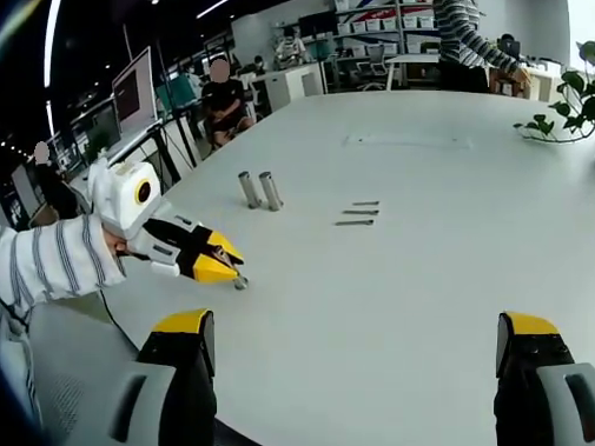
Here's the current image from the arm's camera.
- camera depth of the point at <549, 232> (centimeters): 20.7
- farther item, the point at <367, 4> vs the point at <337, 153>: point at <367, 4>
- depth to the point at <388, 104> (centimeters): 75.5
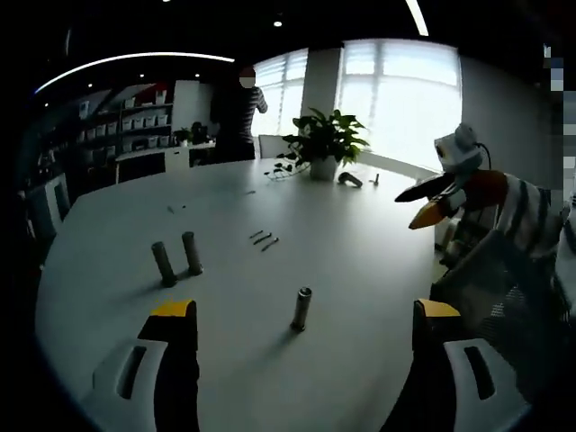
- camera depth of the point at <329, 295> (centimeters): 25.4
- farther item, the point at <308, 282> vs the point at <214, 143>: point at <214, 143>
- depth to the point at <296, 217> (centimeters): 48.2
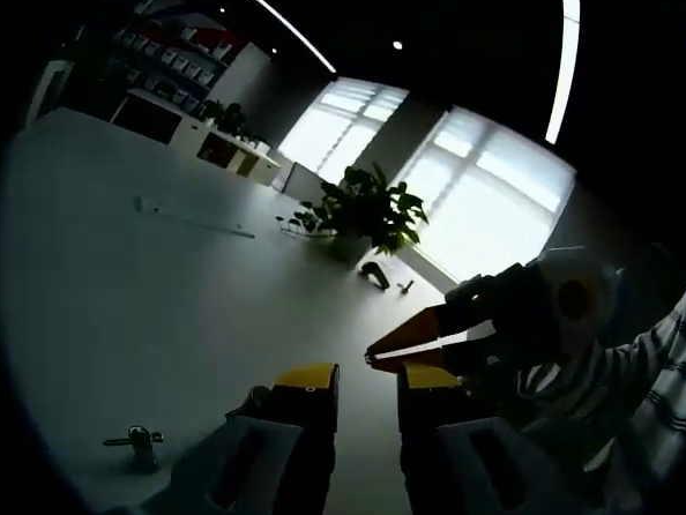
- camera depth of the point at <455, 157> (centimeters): 239.3
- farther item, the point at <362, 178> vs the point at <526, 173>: point at <526, 173>
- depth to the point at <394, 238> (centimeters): 89.4
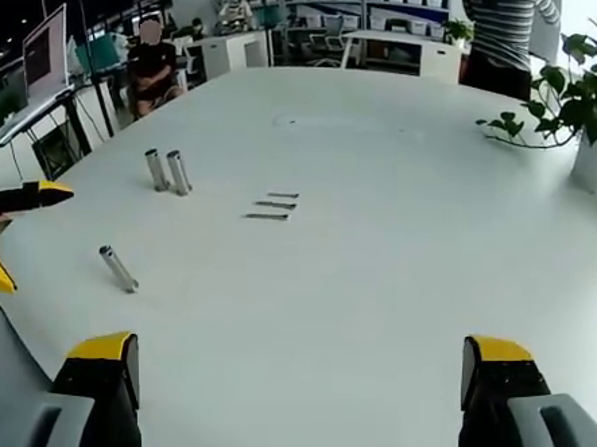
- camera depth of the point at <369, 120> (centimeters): 55.9
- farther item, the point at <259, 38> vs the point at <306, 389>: point at <259, 38>
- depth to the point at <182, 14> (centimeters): 431.4
